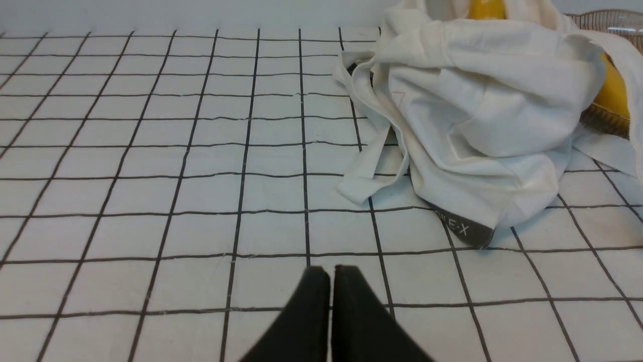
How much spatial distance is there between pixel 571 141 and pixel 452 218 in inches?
5.97

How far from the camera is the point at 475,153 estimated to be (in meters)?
0.327

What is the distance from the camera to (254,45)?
49.0cm

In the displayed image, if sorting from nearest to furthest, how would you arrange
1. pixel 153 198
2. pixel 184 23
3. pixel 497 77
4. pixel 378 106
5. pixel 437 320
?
1. pixel 437 320
2. pixel 497 77
3. pixel 153 198
4. pixel 378 106
5. pixel 184 23

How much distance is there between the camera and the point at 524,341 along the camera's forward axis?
250mm

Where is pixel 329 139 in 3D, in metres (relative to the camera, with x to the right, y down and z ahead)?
(0.005, -0.039, 0.375)

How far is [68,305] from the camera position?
257 millimetres

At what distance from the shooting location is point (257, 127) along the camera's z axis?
1.261ft

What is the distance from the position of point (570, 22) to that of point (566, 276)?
8.31 inches

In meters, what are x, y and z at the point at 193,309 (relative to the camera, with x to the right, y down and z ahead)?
(-0.074, 0.070, 0.258)

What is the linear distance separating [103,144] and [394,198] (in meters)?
0.232

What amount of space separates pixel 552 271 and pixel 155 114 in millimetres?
328

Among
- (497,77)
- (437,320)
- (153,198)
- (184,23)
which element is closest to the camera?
(437,320)

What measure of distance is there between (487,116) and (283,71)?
0.226m

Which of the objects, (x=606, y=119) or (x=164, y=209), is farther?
(x=606, y=119)

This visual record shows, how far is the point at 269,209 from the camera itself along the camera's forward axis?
12.44 inches

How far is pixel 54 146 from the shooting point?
358mm

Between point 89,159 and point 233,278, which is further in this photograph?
point 89,159

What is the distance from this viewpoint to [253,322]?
0.254 metres

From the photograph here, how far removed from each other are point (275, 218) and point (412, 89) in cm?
13.2

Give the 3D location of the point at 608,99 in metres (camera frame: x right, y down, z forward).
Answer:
(0.242, -0.074, 0.387)

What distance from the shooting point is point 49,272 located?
10.73 inches

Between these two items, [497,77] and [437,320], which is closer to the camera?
[437,320]
